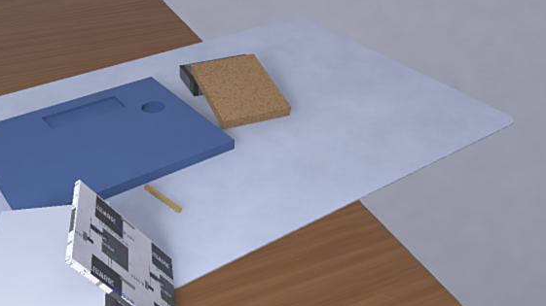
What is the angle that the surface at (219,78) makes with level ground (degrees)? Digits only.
11
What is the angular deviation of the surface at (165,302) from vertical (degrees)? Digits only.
36
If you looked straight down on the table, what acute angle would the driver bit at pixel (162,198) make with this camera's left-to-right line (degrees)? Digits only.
43
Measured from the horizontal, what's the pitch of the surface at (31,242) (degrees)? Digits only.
0
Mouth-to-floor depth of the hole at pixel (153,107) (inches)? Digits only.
0.2
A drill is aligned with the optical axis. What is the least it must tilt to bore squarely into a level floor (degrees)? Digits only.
56
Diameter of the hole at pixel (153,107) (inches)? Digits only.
0.9
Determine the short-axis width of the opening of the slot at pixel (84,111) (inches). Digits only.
1.0
